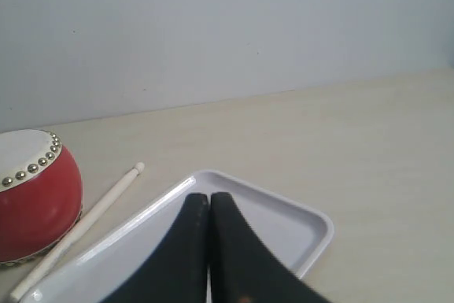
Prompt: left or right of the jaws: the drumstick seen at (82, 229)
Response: left

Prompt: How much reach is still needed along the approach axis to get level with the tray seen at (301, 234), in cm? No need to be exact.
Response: 22 centimeters

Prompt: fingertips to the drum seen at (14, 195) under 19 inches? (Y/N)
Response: Y

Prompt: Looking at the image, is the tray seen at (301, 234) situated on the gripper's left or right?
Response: right

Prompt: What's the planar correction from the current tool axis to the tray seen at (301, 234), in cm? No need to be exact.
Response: 10 centimeters right, then 17 centimeters down

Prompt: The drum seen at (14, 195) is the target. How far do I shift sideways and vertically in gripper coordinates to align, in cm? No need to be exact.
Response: 18 centimeters left, then 13 centimeters down

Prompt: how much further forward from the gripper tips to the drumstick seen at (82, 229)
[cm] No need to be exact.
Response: 27 centimeters

